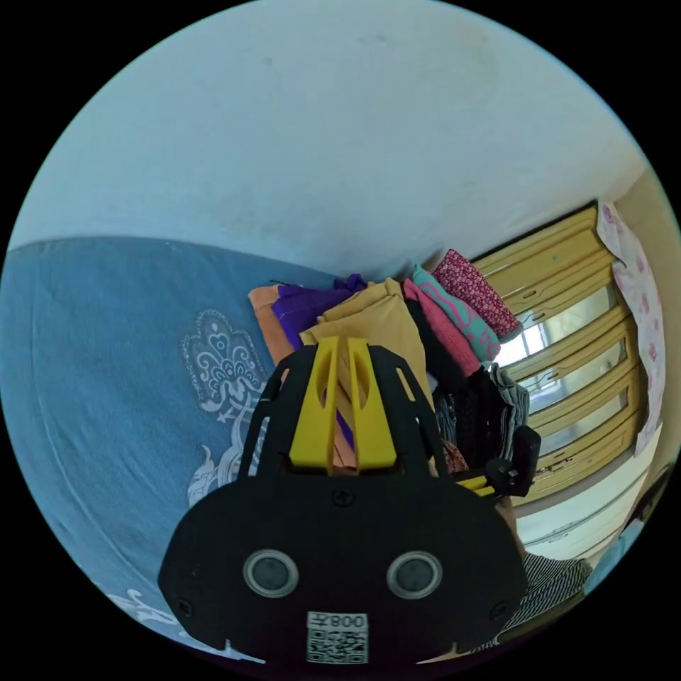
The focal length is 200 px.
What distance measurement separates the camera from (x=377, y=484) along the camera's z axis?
51 mm
